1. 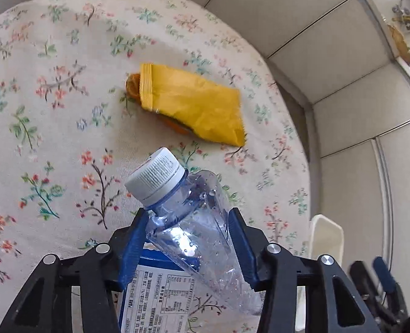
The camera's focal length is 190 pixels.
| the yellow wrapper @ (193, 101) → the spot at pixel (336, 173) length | 79.0 cm. |
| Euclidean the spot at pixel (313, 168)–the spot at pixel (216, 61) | 81.8 cm. |
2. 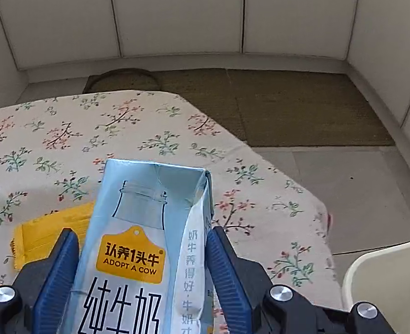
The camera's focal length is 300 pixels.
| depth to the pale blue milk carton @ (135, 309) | 9.6 cm. |
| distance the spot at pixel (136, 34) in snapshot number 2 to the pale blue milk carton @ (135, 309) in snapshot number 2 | 92.8 cm. |
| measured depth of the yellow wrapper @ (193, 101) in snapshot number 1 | 16.5 cm. |
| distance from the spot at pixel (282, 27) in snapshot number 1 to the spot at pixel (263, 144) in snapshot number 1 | 76.5 cm. |
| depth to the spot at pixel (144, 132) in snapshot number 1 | 16.0 cm. |
